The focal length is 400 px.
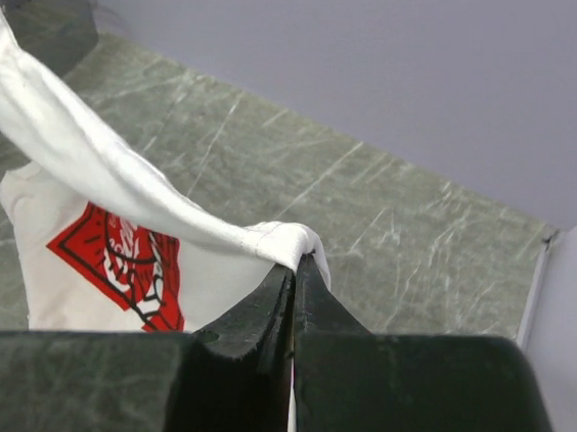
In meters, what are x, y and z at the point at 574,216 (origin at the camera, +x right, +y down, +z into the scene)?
(0.434, 0.000, 0.581)

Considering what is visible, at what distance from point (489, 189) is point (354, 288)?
0.924 feet

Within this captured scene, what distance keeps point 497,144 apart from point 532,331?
269mm

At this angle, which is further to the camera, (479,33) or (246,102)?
(246,102)

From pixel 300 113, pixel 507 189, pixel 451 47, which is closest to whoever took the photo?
pixel 451 47

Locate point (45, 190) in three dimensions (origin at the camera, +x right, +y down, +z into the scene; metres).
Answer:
(-0.377, -0.040, 0.641)

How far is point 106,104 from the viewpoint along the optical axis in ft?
2.410

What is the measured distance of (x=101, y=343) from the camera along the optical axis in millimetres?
34

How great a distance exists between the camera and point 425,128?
60.7cm

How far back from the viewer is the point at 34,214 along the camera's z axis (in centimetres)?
61.9

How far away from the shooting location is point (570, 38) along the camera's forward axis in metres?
0.408

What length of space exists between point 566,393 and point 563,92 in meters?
0.349

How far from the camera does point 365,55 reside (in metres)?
0.563

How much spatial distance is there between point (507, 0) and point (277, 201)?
397 mm

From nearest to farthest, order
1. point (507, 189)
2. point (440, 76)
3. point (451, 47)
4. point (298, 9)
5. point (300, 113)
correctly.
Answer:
point (451, 47) → point (440, 76) → point (298, 9) → point (507, 189) → point (300, 113)

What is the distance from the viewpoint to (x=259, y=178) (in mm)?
658

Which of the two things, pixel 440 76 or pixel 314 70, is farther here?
pixel 314 70

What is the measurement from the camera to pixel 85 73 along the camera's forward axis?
2.538 feet

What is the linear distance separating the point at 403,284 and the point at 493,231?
17.8 centimetres

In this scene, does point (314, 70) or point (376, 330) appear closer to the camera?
point (376, 330)

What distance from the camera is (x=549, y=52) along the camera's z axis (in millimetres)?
429

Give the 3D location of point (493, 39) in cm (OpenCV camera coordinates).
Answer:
(23.9, -20.7, 45.1)

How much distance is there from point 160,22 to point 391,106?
0.453 m
